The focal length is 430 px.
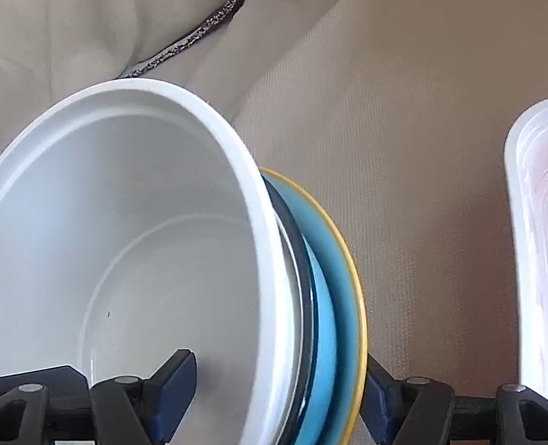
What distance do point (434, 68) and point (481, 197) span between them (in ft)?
0.305

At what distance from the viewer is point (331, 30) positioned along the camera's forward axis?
0.907 feet

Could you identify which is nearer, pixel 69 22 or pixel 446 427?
pixel 446 427

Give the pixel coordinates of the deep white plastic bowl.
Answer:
(126, 249)

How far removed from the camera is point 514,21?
0.219 m

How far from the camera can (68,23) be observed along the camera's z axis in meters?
0.459

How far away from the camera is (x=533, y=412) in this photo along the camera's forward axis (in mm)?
72

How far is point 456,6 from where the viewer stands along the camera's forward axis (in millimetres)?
250

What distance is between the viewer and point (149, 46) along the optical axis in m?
0.494

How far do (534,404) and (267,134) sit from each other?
221 mm

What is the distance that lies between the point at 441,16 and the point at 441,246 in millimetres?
168

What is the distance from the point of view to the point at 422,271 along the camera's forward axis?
17.8 centimetres

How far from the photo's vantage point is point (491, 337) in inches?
5.85

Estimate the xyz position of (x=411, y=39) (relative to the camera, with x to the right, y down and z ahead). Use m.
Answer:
(0.086, -0.117, 0.251)

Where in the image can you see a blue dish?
(328, 330)

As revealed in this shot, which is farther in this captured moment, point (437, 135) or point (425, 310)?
point (437, 135)

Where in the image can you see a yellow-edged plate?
(354, 307)

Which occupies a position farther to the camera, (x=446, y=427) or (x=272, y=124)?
(x=272, y=124)

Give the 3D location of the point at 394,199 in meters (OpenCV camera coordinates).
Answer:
(0.057, -0.011, 0.203)

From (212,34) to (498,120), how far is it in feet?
1.097
